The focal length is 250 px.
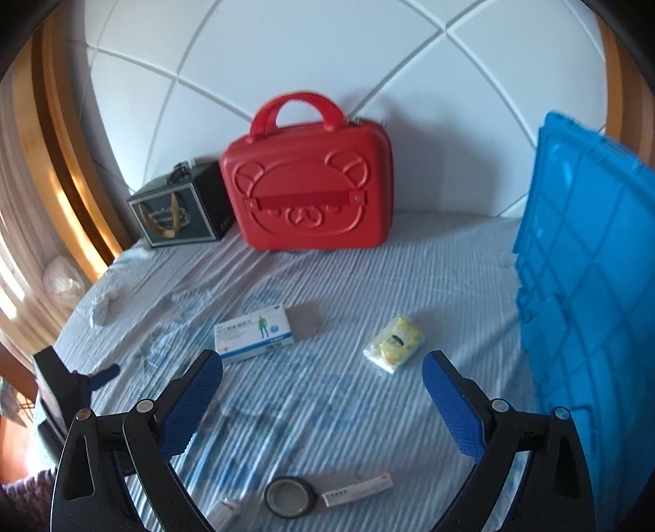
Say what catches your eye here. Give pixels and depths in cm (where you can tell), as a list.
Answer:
- blue crate [586,265]
- red bear case [307,188]: 38.3 cm
- yellow wipes packet [395,342]: 30.9 cm
- dark gift box [180,212]: 53.1 cm
- small tube [356,489]: 18.6 cm

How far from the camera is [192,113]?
0.452m

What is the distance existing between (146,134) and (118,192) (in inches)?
11.08

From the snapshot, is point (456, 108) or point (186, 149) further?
point (186, 149)

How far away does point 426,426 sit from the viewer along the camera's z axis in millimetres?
241

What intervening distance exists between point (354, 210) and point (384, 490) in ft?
1.296

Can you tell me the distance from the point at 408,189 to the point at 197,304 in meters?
0.508

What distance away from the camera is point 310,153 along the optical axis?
342mm

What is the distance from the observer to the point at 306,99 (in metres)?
0.324

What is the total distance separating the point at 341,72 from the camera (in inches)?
14.45

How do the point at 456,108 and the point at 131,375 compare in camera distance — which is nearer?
the point at 131,375

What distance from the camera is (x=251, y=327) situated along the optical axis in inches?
14.36

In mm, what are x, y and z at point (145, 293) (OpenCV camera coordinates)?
(-416, 34, 489)

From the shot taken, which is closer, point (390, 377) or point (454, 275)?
point (390, 377)

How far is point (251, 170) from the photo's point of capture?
0.375 meters

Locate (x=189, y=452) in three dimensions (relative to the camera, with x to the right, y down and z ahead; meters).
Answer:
(-0.178, 0.232, 0.243)

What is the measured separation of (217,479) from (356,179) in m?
0.459

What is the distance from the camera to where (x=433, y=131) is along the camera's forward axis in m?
0.417
